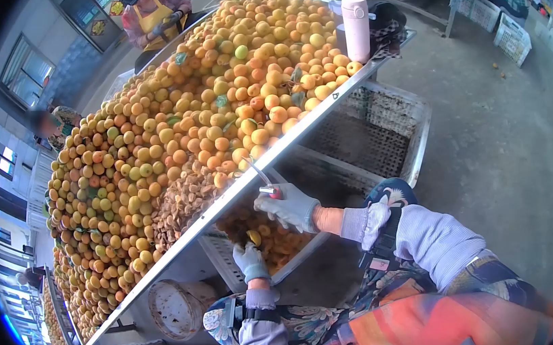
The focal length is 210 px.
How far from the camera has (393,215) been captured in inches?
10.97

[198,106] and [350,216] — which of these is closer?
[350,216]

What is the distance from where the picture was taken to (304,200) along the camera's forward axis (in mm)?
343

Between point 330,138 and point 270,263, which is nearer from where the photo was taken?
point 270,263

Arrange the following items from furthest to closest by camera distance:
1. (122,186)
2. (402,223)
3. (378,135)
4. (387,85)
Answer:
(378,135), (387,85), (122,186), (402,223)

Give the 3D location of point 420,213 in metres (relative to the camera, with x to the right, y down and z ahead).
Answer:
(0.214, 0.063, 0.254)

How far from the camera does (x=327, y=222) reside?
0.322m

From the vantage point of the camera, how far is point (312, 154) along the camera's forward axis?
61.1 cm

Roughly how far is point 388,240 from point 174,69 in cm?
74.6

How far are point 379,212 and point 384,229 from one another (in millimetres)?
29

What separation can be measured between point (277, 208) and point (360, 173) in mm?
325

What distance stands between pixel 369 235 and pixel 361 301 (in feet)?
0.673

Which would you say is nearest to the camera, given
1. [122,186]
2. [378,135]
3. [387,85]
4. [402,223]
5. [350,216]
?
[402,223]

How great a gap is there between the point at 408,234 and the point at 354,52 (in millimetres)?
475

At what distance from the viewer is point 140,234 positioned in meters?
0.501

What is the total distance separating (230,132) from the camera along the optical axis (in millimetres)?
532

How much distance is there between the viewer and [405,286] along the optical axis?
0.996ft

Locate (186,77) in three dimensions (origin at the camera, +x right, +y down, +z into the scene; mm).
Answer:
(-315, -325, 619)

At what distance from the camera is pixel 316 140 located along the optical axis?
907 millimetres

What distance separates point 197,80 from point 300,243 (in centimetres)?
65.6

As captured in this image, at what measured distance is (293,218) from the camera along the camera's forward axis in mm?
336

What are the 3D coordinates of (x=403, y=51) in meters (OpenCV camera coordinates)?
(0.794, -0.768, 0.969)
